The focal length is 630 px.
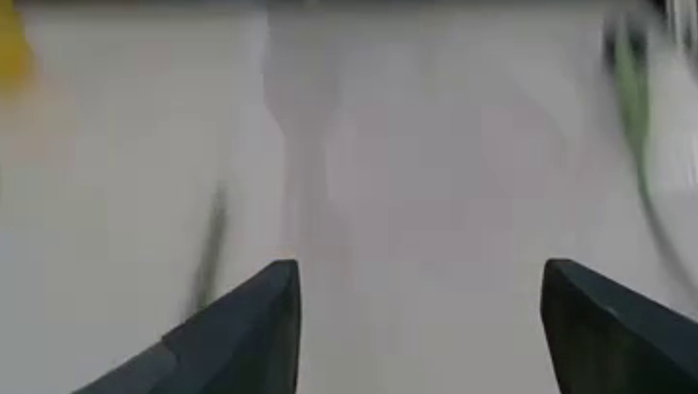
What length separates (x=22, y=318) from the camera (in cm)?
36.0

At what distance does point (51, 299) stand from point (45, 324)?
0.018 metres

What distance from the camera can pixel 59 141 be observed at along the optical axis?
1.603 ft

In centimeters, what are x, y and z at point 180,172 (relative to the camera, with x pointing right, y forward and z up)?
(-12.0, 45.4, 1.8)

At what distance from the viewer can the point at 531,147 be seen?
1.496 ft

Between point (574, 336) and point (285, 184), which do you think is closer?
point (574, 336)

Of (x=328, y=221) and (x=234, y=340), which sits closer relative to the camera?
(x=234, y=340)

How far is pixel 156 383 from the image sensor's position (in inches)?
2.57

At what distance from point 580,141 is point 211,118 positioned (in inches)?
11.16

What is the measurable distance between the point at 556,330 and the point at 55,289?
34.6 centimetres

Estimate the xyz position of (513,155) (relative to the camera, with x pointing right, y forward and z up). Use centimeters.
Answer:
(11.8, 44.9, 3.0)

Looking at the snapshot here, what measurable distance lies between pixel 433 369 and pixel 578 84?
302mm

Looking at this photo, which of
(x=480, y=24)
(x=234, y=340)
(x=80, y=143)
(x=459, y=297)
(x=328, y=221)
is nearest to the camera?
(x=234, y=340)

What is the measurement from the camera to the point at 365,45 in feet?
1.908

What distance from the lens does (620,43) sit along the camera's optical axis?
0.497 metres

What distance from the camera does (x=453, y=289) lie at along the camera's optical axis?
1.181ft

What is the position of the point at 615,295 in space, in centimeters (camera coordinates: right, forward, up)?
(3.8, 8.9, -1.4)

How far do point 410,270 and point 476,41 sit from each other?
0.289m

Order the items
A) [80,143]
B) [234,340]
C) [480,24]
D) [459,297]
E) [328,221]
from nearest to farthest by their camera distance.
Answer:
1. [234,340]
2. [459,297]
3. [328,221]
4. [80,143]
5. [480,24]

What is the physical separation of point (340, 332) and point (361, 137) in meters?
0.178

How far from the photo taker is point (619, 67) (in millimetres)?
486

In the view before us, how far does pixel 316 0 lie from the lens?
0.661 metres

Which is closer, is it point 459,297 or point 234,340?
point 234,340
